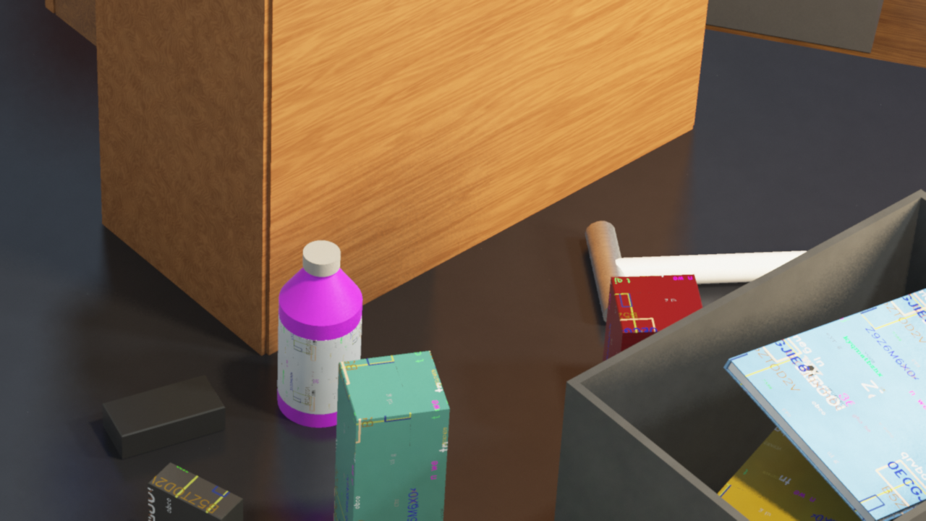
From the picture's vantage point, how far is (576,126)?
2975 mm

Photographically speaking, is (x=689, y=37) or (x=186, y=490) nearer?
(x=186, y=490)

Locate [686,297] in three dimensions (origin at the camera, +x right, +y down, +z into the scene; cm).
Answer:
(18.1, 3.0, 273.2)

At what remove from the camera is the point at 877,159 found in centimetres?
308.3

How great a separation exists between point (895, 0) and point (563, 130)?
154.5cm

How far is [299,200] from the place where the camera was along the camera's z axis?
2757 mm

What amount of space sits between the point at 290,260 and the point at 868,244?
480 millimetres

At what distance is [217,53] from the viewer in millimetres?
2689

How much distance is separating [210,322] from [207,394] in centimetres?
12.2

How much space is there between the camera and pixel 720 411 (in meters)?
2.660

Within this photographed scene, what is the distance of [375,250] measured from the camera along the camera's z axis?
2.865 m

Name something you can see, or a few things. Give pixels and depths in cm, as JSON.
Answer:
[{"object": "bottle", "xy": [316, 336], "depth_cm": 270.9}]

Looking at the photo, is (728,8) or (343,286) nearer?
(343,286)

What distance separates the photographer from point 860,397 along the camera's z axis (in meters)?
2.526

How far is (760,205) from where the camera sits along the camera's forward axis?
9.919 feet

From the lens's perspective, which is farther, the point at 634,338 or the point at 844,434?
the point at 634,338

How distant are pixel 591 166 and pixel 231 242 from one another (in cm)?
38.8

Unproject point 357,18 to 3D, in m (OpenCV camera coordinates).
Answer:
(-0.084, -0.193, 2.685)
